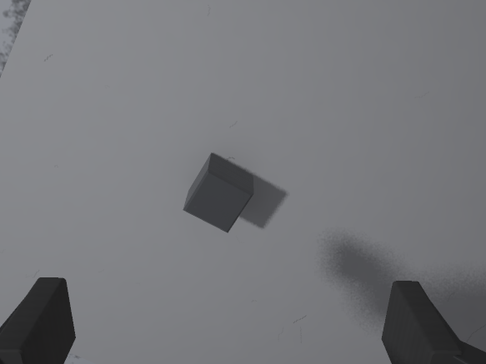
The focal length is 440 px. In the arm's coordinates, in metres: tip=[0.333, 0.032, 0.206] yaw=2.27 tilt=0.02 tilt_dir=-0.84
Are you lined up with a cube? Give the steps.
Cube: at (219, 193)
Spot straight below the gripper: (238, 156)
Gap right in the picture ~ -0.010 m
Gap up in the picture ~ -0.011 m
Picture right, in the arm's axes = (cos(yaw), sin(yaw)) = (cos(2.27), sin(2.27)) = (-0.644, 0.765)
Picture up, in the arm's axes = (-sin(yaw), cos(yaw)) = (-0.765, -0.644)
Move = gap right * picture right + gap up * picture up = -0.010 * (-0.644, 0.765) + (-0.011) * (-0.765, -0.644) = (0.015, -0.001) m
Goal = tip + move = (0.333, 0.032) + (0.015, -0.001) = (0.348, 0.031) m
Length of the move = sqrt(0.015**2 + (-0.001)**2) = 0.015 m
Lined up (within 0.02 m)? 0.015 < 0.02, so yes
